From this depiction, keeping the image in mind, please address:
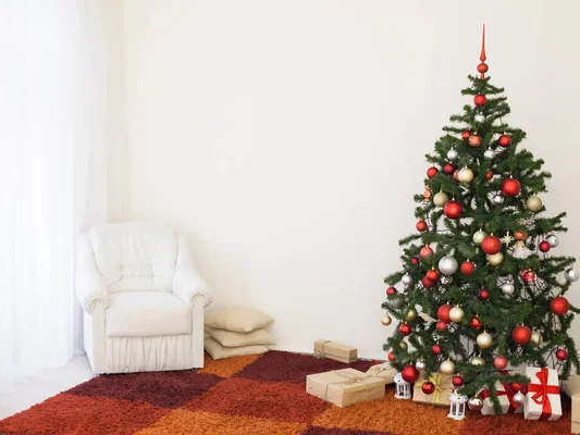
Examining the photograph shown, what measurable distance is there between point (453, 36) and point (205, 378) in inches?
102

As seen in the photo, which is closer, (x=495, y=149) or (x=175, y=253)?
(x=495, y=149)

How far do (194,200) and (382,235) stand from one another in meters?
1.40

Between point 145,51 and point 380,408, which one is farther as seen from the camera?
point 145,51

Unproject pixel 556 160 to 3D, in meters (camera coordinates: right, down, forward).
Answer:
(1.62, -0.35, 4.18)

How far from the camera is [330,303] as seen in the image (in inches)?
186

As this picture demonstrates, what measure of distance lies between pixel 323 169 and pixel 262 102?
0.64 m

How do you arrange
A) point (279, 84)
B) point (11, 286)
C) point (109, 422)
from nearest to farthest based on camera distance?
point (109, 422) → point (11, 286) → point (279, 84)

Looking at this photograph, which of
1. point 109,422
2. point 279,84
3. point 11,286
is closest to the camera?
point 109,422

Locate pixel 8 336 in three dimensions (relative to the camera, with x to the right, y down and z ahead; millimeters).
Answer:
(-1617, 684, 3996)

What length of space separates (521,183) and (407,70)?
1327 millimetres

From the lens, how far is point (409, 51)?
447cm

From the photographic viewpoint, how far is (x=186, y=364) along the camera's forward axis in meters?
4.16

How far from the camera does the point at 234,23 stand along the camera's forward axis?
488cm

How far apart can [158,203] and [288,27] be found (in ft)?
5.17

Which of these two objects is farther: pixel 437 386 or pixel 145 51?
pixel 145 51

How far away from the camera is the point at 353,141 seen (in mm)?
4613

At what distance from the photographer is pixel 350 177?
4628 mm

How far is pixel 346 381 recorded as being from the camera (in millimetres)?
3663

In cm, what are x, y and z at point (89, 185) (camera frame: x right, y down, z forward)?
(-138, -22, 479)

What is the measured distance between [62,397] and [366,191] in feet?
7.36

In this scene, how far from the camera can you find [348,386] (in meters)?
3.56

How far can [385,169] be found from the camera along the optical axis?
4.54 metres
